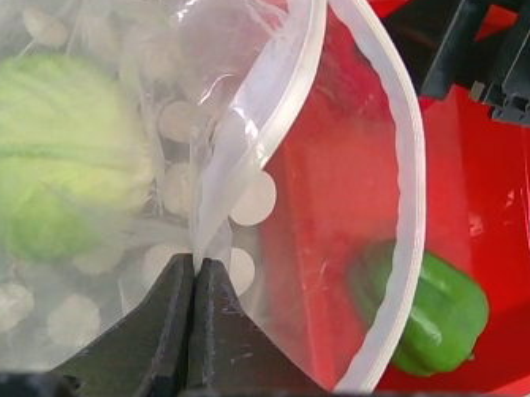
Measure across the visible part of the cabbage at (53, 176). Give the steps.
Real size ≈ 10.1 cm
Endpoints: (17, 57), (77, 254)
Size in pixels = √((77 - 17)² + (254 - 57)²) = 206 px
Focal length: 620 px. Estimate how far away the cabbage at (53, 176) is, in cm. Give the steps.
Depth = focal length × real size / size in pixels = 620 × 10.1 / 206 = 30.4 cm
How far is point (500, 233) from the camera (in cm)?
50.1
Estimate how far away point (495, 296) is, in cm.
50.2
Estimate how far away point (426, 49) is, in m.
0.316
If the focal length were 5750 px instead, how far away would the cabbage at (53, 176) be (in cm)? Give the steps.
Depth = focal length × real size / size in pixels = 5750 × 10.1 / 206 = 281.9 cm
